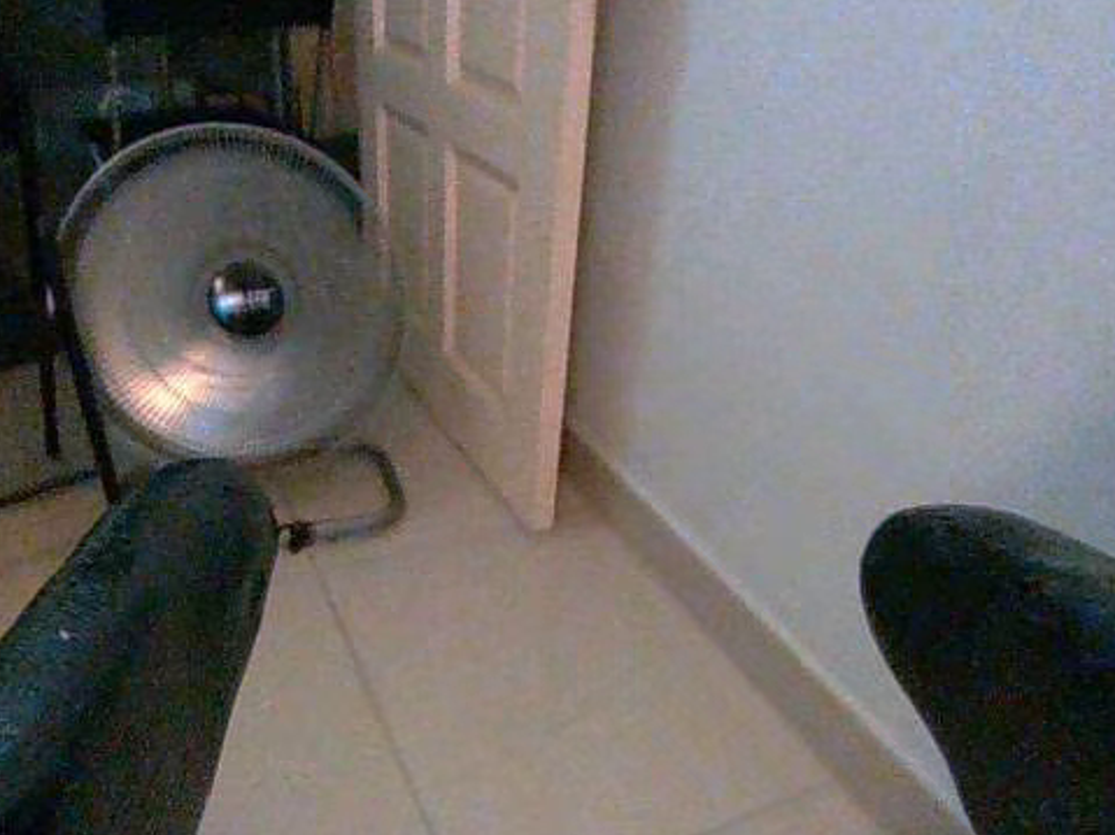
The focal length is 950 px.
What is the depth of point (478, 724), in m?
0.99
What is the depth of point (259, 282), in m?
1.12
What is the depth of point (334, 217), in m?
1.18
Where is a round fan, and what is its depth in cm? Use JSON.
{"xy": [231, 301], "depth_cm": 110.4}
